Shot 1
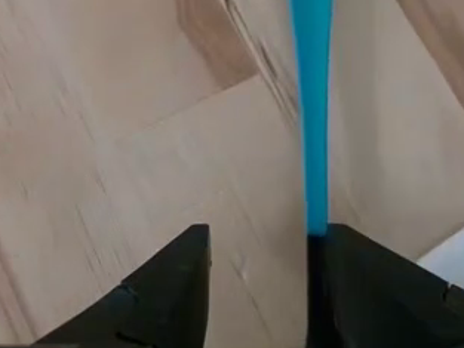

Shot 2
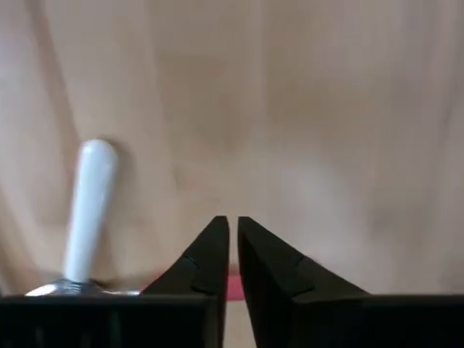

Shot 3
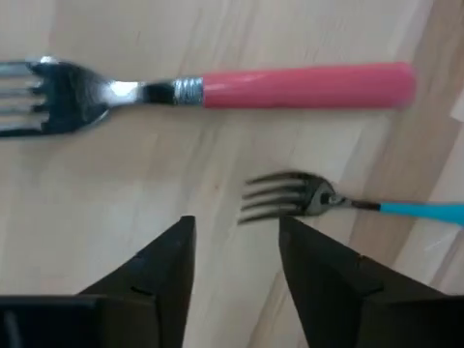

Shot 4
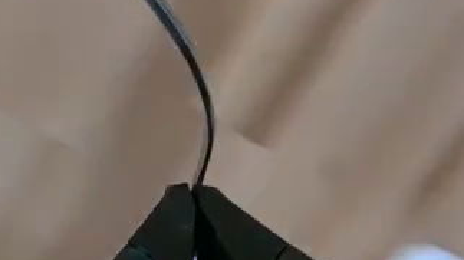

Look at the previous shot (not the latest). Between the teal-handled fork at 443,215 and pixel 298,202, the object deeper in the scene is the teal-handled fork at 443,215.
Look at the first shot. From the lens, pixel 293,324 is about 4.3 in away.
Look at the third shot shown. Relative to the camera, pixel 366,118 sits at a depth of 5.6 in.
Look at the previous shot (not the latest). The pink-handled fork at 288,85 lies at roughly 4.9 in from the camera.
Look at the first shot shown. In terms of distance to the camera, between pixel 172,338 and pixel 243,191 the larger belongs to pixel 243,191.
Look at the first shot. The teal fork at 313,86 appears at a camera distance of 4.5 in.
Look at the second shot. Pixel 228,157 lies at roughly 5.4 in from the camera.
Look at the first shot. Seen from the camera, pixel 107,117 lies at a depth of 4.7 in.
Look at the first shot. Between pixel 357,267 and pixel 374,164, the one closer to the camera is pixel 357,267.
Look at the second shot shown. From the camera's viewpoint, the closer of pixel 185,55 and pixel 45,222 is pixel 185,55.
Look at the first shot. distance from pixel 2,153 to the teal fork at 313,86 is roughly 3.1 in
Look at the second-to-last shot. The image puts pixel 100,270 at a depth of 5.1 in.
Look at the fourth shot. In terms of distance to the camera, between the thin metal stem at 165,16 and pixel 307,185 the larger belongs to pixel 307,185.
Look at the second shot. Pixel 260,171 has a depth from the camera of 5.4 in.
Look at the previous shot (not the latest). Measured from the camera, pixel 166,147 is 4.8 in away.
